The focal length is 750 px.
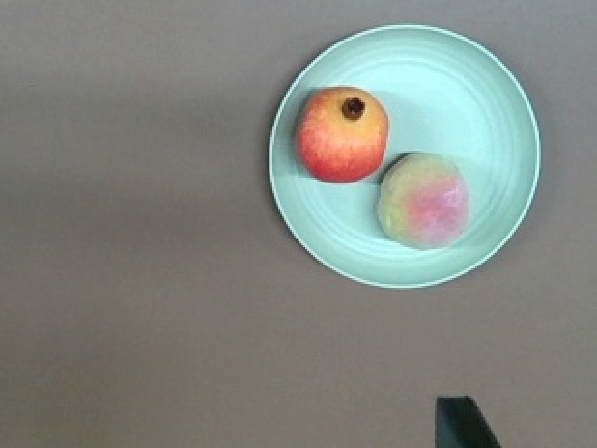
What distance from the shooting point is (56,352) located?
707mm

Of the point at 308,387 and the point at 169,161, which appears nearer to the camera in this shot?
the point at 169,161

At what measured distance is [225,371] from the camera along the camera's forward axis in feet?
2.33

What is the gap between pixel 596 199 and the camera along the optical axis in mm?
660

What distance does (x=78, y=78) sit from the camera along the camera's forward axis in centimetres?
63.7

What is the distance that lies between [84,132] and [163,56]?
9.8 cm

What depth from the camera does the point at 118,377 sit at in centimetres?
71.2

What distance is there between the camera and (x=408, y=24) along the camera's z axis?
62.1 cm

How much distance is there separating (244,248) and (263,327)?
77mm

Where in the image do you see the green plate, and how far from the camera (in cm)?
[483, 99], 63.0 cm

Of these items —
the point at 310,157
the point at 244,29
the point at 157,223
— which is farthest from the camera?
the point at 157,223

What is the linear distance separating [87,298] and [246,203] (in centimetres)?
17.3

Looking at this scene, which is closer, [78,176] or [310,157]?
[310,157]

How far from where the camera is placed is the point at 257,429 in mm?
724

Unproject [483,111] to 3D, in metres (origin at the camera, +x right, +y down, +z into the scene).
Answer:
(0.157, -0.096, 0.634)

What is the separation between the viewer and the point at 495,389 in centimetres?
70.9

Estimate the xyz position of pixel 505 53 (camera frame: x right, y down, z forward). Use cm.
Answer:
(17.4, -14.5, 62.7)

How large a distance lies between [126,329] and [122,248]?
0.08 metres
